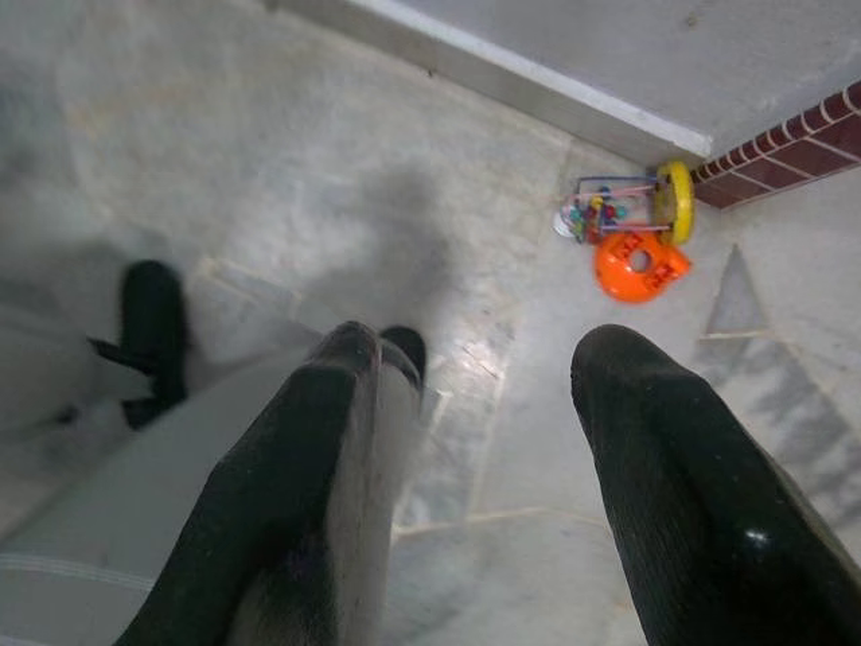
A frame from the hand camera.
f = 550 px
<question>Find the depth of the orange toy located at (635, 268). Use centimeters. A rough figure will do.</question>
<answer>about 61 centimeters</answer>
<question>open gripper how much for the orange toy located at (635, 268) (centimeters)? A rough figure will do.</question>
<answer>about 8 centimeters</answer>
